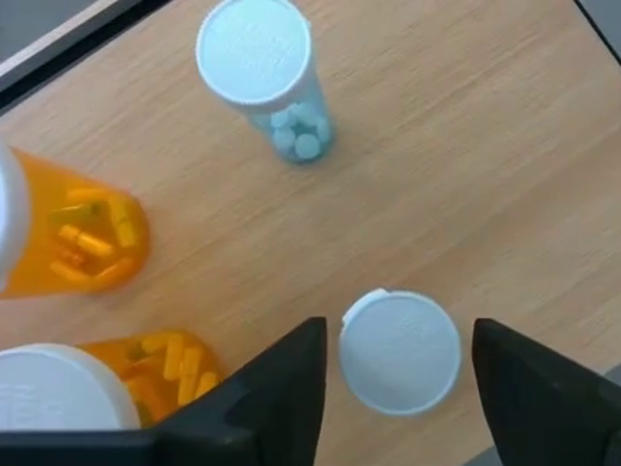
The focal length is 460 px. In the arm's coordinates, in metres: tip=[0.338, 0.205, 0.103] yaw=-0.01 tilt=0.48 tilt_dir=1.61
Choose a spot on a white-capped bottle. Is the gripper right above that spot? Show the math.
White-capped bottle: pixel (399, 354)
Where the gripper would land: (402, 337)
Error right in the picture: about -0.002 m
Error up in the picture: about -0.003 m
Picture right, in the arm's axes = (cos(yaw), sin(yaw)) = (cos(-0.01), sin(-0.01)) = (1.000, -0.010)
Picture up, in the arm's axes = (-sin(yaw), cos(yaw)) = (0.010, 1.000)
Move = error right * picture right + error up * picture up = -0.002 * (1.000, -0.010) + (-0.003) * (0.010, 1.000) = (-0.002, -0.003) m
New position = tip + move = (0.338, 0.205) + (-0.002, -0.003) = (0.336, 0.202) m
Length of the move = sqrt((-0.002)^2 + (-0.003)^2) = 0.004 m
Lined up (within 0.02 m)? 0.004 < 0.02, so yes
